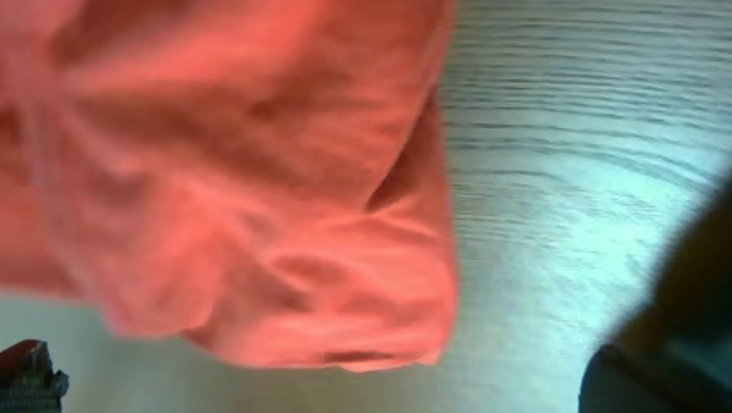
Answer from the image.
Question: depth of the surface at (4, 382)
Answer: around 7.7 cm

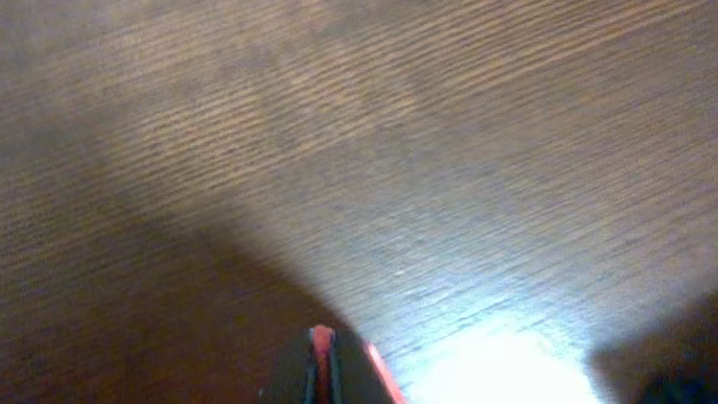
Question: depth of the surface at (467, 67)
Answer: around 19.0 cm

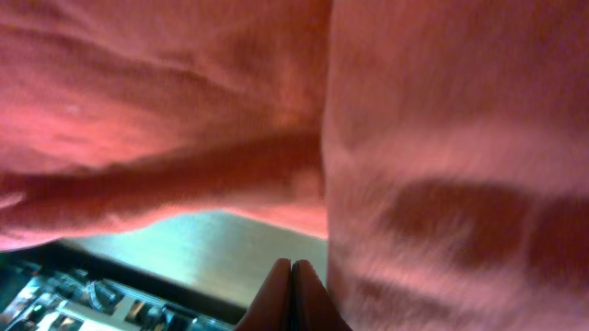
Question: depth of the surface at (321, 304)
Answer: around 6.4 cm

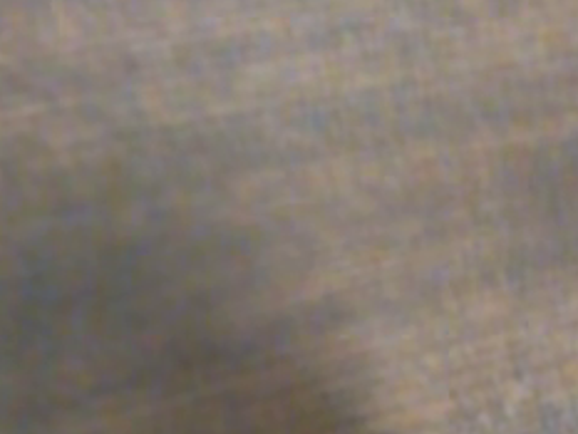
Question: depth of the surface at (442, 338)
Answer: around 12.9 cm

